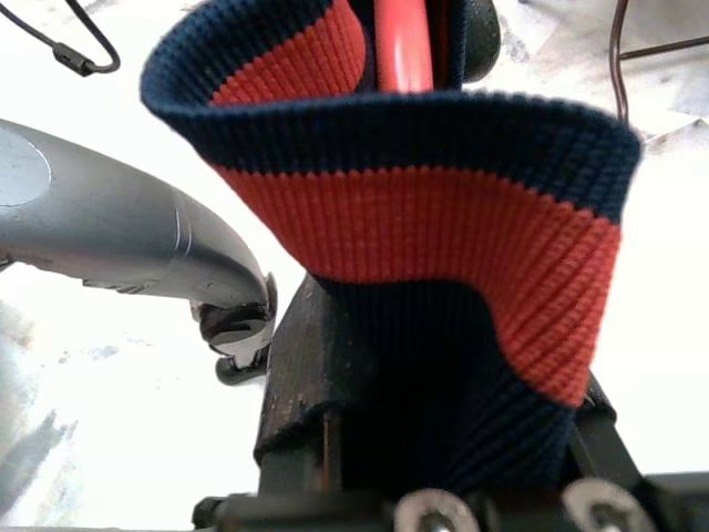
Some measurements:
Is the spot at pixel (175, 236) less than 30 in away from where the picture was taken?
yes
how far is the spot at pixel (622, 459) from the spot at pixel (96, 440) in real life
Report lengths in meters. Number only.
0.894
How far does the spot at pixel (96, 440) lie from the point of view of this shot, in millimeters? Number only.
767
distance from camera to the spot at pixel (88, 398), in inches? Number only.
31.3
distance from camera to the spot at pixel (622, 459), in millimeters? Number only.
71
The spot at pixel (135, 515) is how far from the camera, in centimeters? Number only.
72.0
